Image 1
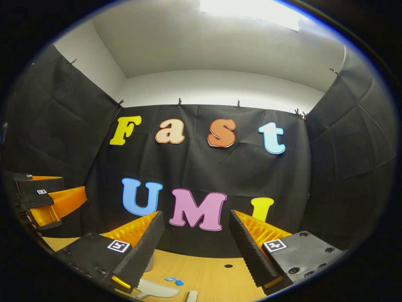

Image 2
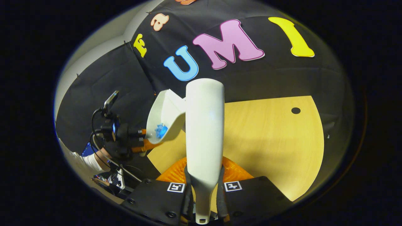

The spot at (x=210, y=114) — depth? 95 millimeters.
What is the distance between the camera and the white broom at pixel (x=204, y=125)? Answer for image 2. 94 millimeters.
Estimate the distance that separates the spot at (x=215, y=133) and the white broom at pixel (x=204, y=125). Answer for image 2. 14 millimeters.
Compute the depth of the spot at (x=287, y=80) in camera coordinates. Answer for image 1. 2257 millimeters.
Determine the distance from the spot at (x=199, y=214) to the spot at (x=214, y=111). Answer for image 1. 1037 millimeters.
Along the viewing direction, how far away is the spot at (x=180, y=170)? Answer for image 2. 100 millimeters.
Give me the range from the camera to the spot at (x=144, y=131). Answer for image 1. 1133 millimeters.
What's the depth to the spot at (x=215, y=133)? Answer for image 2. 96 millimeters.
